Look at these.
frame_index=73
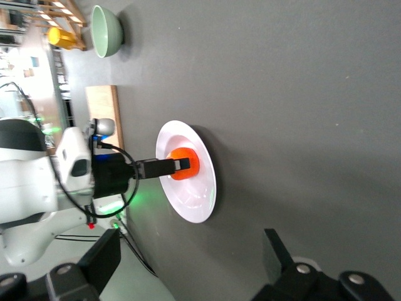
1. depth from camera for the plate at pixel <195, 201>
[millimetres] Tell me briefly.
Roughly 509 millimeters from the viewpoint.
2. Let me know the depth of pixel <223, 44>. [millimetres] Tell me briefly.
I'd say 390 millimeters.
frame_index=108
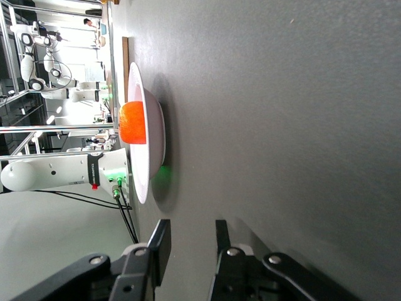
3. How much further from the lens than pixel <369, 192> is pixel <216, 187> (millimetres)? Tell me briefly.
by 117 millimeters
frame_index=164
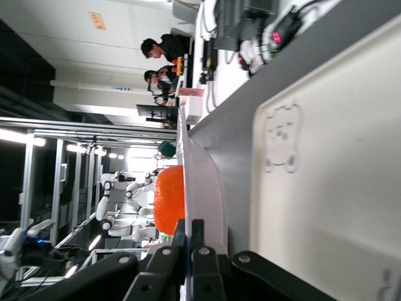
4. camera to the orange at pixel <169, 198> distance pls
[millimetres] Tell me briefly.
Looks like 203 millimeters.
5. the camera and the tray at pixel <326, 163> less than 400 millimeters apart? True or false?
true
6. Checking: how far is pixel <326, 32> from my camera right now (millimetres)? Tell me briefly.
I'd say 270 millimeters.
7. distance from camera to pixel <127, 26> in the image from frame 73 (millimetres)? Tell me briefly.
Close to 647 millimeters.
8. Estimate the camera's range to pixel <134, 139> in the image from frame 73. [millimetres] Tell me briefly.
It's roughly 772 millimeters from the lens.
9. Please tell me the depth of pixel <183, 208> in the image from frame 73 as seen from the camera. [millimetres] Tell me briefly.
The camera is 541 millimeters from pixel <183, 208> in the image from frame 73.
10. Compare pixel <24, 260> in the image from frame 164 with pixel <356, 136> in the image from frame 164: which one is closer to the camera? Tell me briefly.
I'd say pixel <356, 136> in the image from frame 164.
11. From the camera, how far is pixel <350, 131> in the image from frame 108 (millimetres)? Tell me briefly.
87 millimeters or so.
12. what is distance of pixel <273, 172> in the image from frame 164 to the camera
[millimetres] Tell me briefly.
Its depth is about 362 millimeters.
